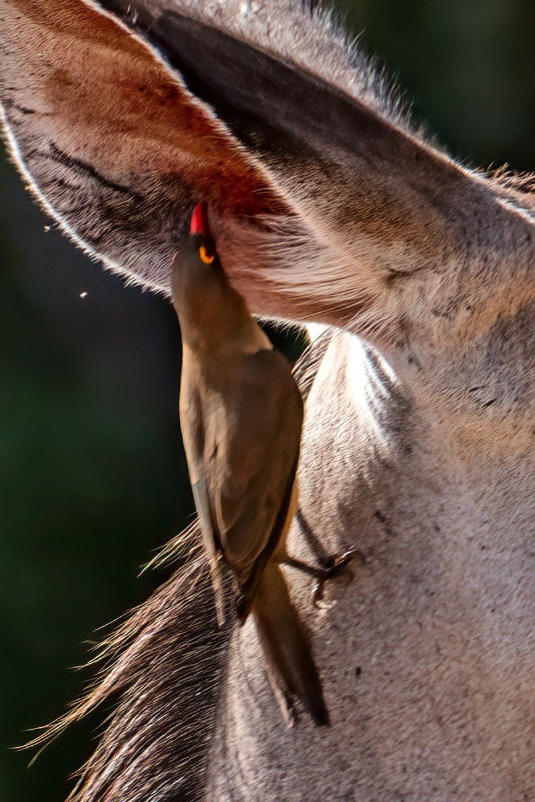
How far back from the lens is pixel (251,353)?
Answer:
~16.7 inches
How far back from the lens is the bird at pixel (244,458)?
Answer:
~16.6 inches
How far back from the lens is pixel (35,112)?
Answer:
~17.2 inches
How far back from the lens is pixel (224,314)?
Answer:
~16.7 inches
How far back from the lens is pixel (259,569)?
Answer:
~17.1 inches
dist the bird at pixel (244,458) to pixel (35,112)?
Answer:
~5.9 inches
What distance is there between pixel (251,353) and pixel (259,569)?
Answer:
~3.2 inches
